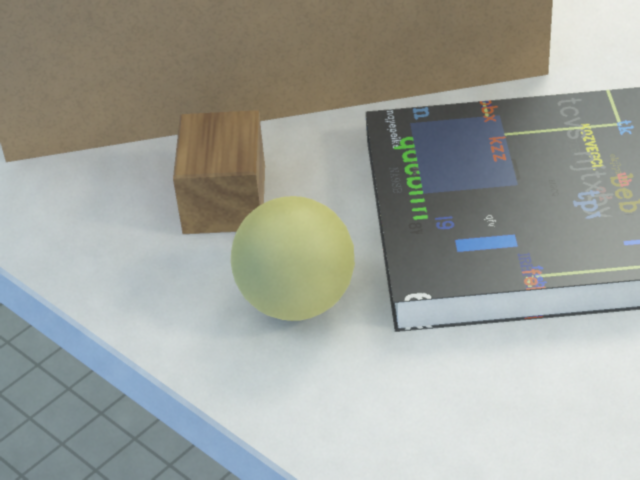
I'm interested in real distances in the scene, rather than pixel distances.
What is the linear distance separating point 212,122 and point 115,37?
67mm

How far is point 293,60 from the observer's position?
742 millimetres

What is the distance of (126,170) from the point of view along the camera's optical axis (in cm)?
74.1

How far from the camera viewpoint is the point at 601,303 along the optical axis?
0.643m

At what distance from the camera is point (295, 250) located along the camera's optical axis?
615 millimetres

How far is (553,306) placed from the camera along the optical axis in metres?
0.642

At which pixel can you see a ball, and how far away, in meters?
[292,258], 0.615 meters

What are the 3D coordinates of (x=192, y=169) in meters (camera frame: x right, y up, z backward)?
(-0.061, 0.034, -0.678)

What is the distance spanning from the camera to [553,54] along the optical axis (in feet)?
2.603

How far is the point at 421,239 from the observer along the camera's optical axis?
65.9 centimetres

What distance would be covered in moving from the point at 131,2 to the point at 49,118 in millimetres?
82

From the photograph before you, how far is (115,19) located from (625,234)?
10.71 inches

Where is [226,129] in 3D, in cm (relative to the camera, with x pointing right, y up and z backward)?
(-4.6, 5.5, -69.9)

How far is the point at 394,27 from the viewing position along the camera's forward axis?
74.0 cm

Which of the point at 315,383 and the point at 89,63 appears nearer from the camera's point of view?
the point at 315,383

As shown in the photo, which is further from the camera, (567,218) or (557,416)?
(567,218)

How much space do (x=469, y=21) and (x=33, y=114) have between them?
0.769ft

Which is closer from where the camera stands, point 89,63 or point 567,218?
point 567,218
